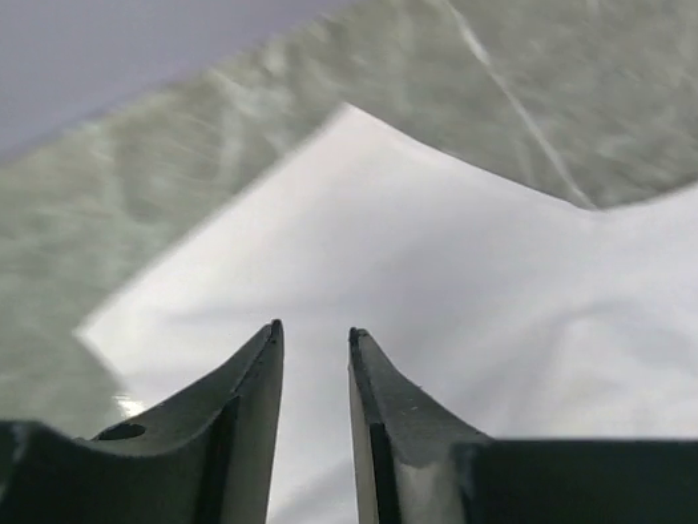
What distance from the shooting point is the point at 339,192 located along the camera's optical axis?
26.8 cm

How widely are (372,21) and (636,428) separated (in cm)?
25.1

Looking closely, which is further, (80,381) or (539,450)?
(80,381)

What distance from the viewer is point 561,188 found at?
27.5 centimetres

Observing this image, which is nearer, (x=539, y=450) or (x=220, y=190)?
(x=539, y=450)

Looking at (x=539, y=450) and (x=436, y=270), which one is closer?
(x=539, y=450)

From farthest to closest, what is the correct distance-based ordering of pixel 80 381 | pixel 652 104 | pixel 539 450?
1. pixel 652 104
2. pixel 80 381
3. pixel 539 450

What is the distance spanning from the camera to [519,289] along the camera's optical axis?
0.27 metres

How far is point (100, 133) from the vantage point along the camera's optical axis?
0.26m

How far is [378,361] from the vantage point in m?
0.12

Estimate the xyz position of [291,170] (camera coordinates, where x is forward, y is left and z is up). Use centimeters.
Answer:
(26.8, 2.9, 4.7)

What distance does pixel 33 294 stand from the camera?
25.7 cm

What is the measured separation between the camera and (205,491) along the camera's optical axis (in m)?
0.07

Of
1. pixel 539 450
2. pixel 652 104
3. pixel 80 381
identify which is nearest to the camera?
pixel 539 450

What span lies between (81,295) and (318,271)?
0.12m

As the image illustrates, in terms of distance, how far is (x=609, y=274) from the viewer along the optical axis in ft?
0.89

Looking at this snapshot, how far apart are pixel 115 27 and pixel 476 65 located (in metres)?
0.19

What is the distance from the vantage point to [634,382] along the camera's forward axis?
0.27 meters

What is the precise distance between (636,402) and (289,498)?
0.18m

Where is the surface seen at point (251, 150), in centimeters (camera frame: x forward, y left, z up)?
(26.8, 5.0, 5.7)

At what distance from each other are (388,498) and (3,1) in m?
0.32

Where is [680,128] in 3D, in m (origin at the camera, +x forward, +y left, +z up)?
(0.281, -0.176, 0.071)

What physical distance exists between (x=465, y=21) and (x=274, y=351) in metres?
0.23
